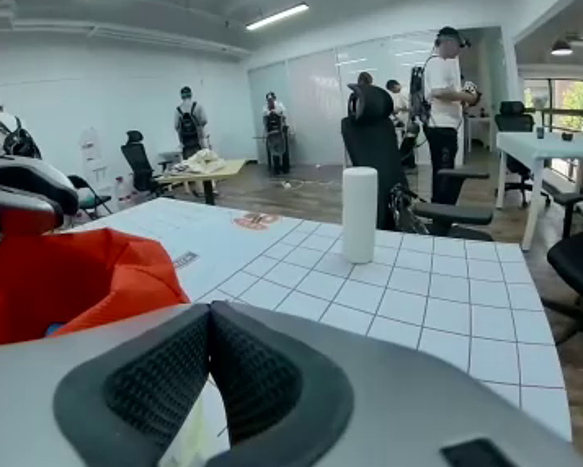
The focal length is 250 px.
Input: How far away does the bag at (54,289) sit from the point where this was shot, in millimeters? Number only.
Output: 138
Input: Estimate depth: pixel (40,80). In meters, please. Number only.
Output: 1.73
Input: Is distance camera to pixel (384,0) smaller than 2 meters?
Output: No
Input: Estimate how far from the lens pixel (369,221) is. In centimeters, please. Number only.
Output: 46
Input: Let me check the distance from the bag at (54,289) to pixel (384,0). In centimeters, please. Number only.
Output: 570
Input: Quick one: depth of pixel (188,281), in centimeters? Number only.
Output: 45
